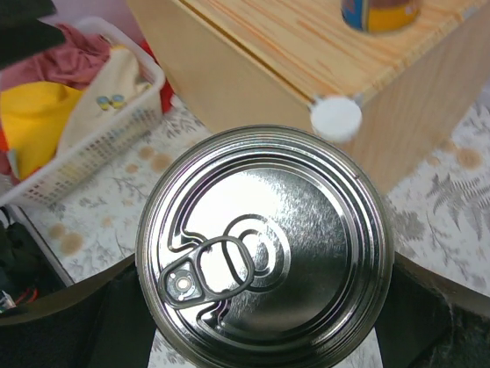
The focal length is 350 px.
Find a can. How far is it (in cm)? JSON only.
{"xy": [266, 249], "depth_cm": 11.1}
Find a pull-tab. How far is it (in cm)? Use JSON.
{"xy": [183, 288], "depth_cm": 10.6}
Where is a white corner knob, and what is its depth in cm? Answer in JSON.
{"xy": [336, 117], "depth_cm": 24.1}
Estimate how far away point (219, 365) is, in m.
0.105
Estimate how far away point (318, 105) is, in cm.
24.8
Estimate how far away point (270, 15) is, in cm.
30.3
